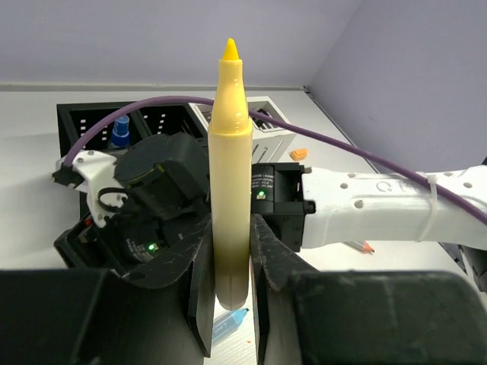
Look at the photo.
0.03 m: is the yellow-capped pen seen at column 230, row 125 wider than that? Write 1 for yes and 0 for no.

0

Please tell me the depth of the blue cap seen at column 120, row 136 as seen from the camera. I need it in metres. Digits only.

0.387

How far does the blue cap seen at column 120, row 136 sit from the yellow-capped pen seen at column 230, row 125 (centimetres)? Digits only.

34.0

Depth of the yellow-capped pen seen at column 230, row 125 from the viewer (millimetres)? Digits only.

90

